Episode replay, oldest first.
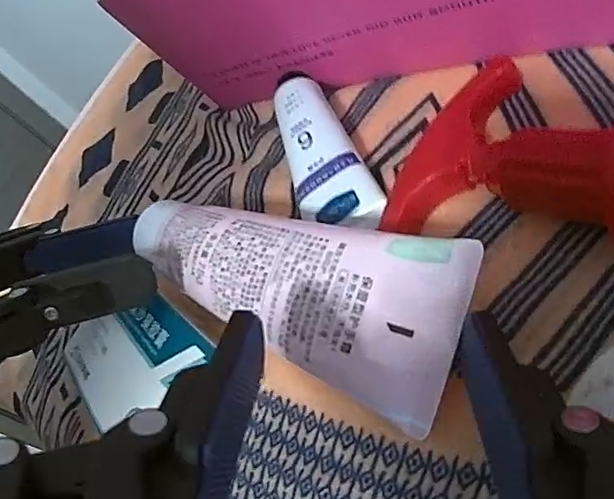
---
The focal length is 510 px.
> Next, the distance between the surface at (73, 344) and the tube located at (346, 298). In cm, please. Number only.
17.6
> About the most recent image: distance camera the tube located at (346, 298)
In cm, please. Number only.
13.5
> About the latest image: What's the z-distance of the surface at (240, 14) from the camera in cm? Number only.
21.2
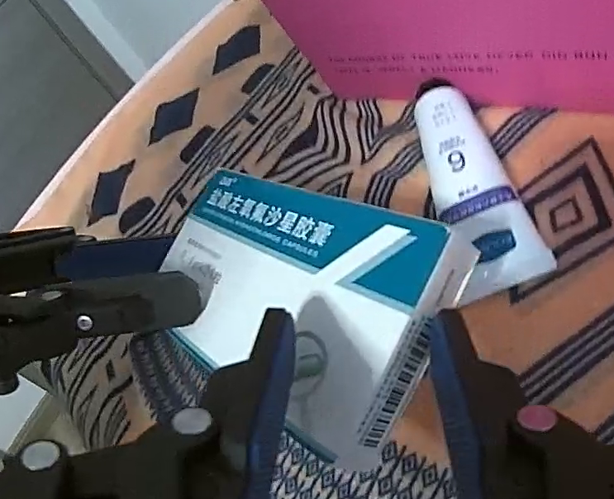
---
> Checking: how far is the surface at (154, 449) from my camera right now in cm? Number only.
7.5
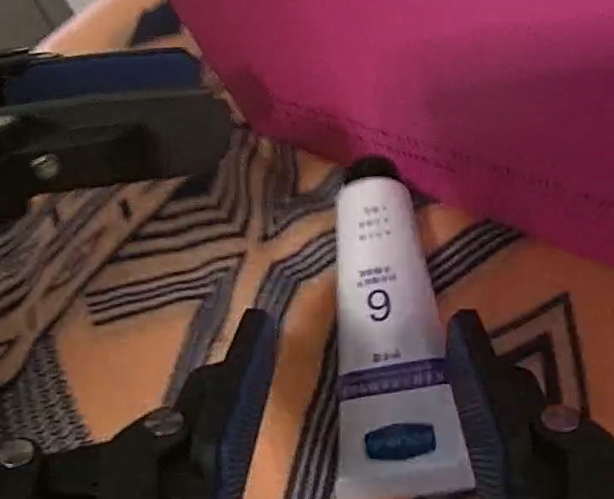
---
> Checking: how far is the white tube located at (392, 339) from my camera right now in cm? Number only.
13.1
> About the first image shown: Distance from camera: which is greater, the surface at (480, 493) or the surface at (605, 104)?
surface at (605, 104)
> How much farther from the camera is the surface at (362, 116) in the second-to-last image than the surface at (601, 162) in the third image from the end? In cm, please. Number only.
15.5
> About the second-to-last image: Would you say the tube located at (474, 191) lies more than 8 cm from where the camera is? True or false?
True
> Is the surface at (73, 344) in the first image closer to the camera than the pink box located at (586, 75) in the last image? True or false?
False
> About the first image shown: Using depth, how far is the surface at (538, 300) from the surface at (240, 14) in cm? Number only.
17.5
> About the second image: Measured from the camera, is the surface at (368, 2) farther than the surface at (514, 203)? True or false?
True
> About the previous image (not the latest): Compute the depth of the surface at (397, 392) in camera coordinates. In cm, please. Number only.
12.2
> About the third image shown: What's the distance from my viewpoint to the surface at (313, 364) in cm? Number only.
15.1
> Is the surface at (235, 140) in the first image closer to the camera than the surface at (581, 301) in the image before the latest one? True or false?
False
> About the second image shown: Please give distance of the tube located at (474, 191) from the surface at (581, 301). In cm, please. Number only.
5.5
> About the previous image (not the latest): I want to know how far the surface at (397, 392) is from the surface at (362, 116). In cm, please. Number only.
17.5
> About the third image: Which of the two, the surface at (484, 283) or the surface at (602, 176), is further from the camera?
surface at (484, 283)
